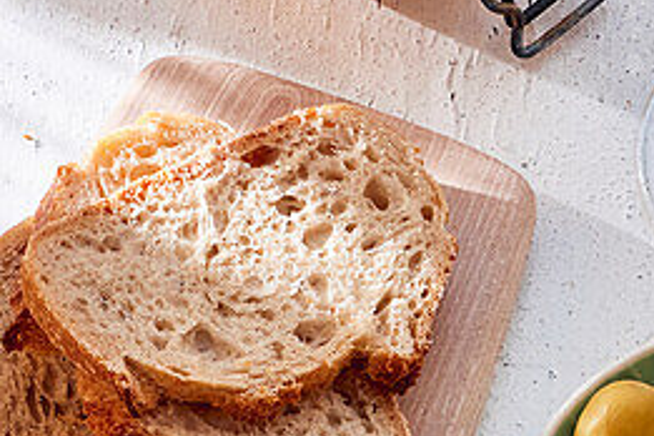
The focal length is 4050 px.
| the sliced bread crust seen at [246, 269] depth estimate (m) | 0.948 |
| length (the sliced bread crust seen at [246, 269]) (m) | 0.099 |
